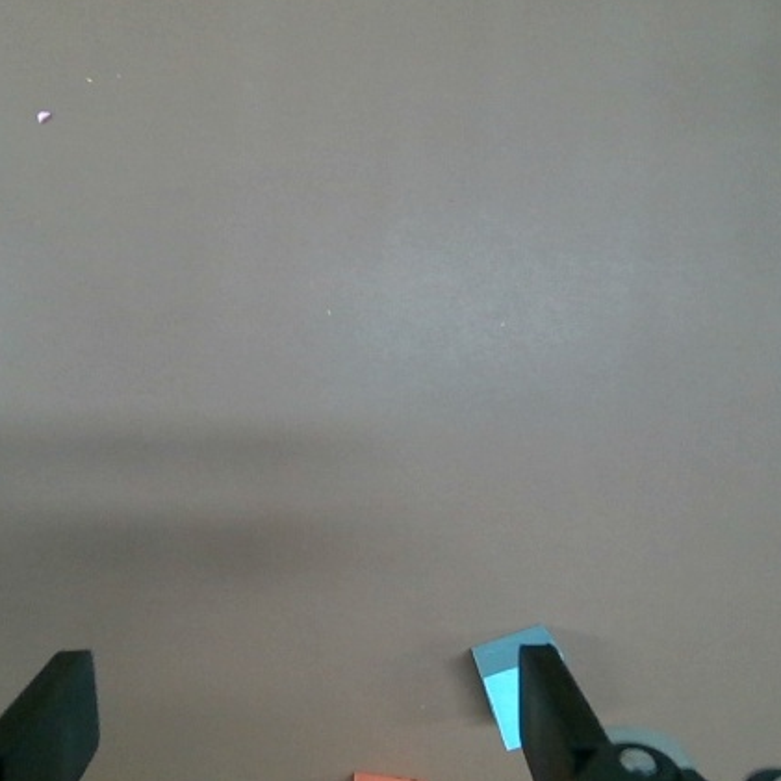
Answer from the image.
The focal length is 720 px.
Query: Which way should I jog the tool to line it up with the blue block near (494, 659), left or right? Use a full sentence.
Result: To bring the tool in line with the blue block near (494, 659), nudge it right.
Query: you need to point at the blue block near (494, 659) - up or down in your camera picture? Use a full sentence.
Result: To aim directly at the blue block near (494, 659), the end effector must shift, in its own camera frame, down.
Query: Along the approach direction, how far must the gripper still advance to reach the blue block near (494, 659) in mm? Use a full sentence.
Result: The fingertips would draw level with the blue block near (494, 659) after a forward move of 370 millimeters.
